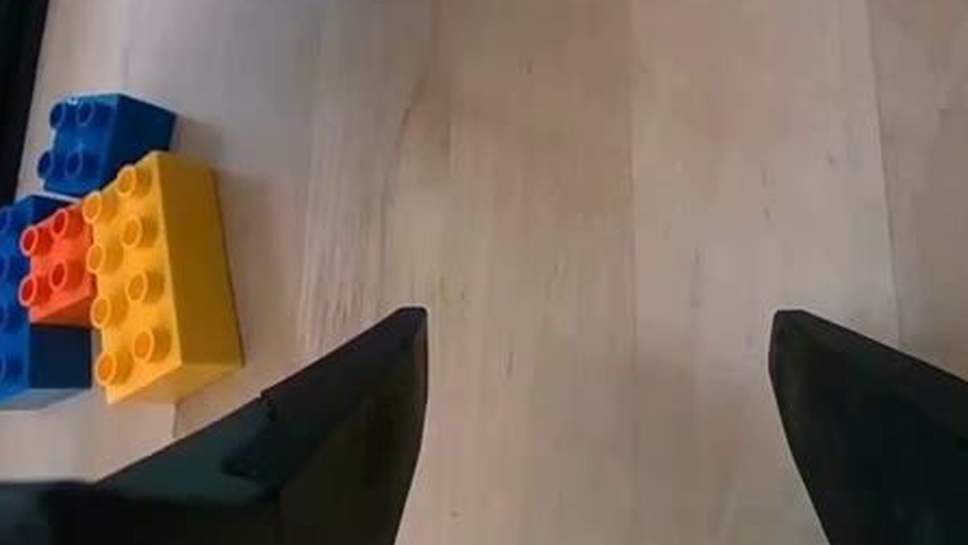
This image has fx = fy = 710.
lateral gap from the jaws to the near-edge orange block at 59,285:
15.2 centimetres to the left
jaw tips to the near-edge orange block at 59,285 forward along the approach axis:
9.0 centimetres
